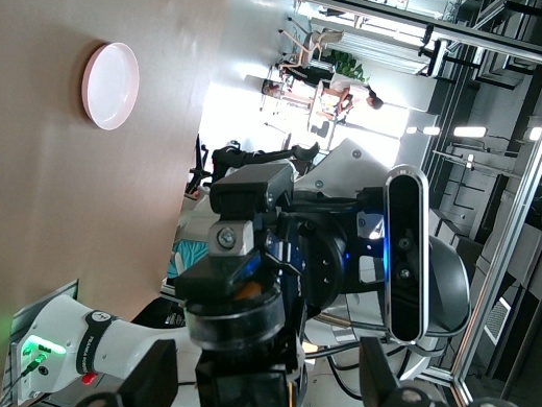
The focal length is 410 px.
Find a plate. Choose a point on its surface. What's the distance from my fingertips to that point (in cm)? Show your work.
Where the fingertips would meet: at (269, 352), depth ≈ 16.4 cm
Plate: at (109, 86), depth ≈ 86.0 cm
Forward = object depth - fingertip depth = 86.0 - 16.4 = 69.6 cm
Right of the fingertips ≈ -38.7 cm
Down from the fingertips ≈ -30.5 cm
Total distance = sqrt(forward^2 + right^2 + down^2) = sqrt(69.6^2 + (-38.7)^2 + (-30.5)^2) = 85.3 cm
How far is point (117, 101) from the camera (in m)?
0.90
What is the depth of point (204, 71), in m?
1.40
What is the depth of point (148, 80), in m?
1.04
